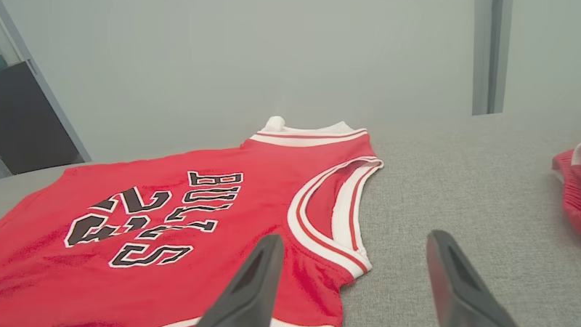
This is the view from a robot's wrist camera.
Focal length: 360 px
the depth at the shirt at pixel (x=125, y=248)?
322 millimetres

is the camera less than 1000 millimetres away from the surface at (x=273, y=128)
Yes or no?
Yes

please estimate depth for the surface at (x=428, y=148)
374 millimetres

From the camera, how far is the surface at (x=409, y=109)?
750 millimetres

Distance of the surface at (x=496, y=152) from the lens?
334 millimetres

Compare the depth of the surface at (x=115, y=106) and the surface at (x=366, y=110). Which is farther?
The surface at (x=115, y=106)

Work out how far the surface at (x=478, y=315) is from the camera's viewpoint.
70 millimetres

